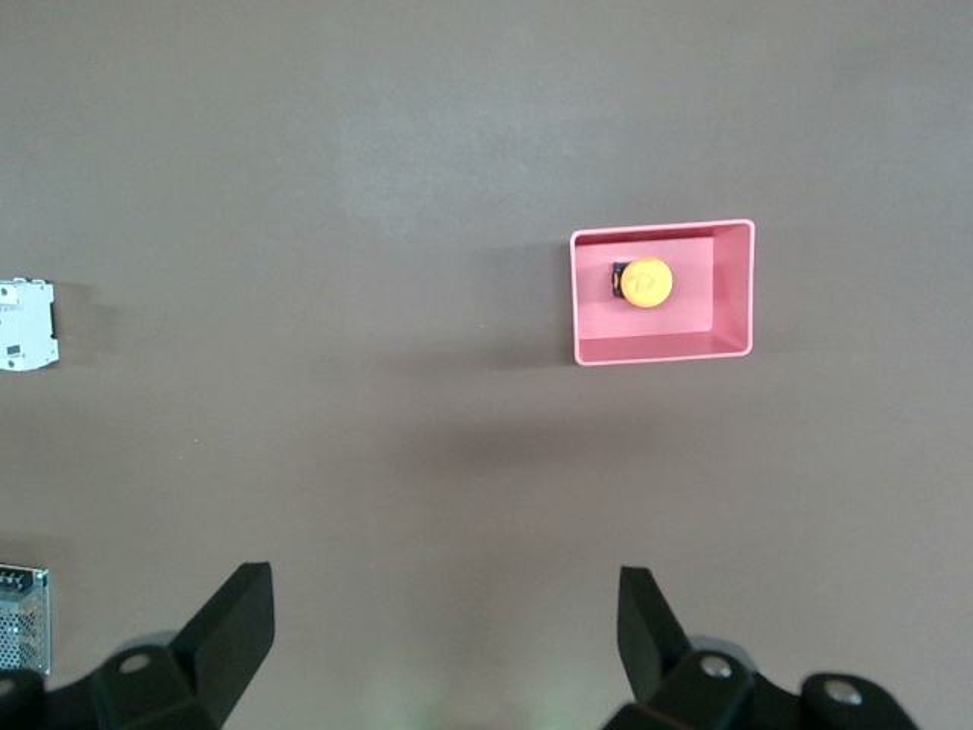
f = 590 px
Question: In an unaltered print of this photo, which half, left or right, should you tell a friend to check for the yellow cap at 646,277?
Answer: right

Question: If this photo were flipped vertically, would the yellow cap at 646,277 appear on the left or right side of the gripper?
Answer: right

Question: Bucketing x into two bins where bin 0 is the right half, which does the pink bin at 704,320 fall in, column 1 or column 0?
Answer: column 0

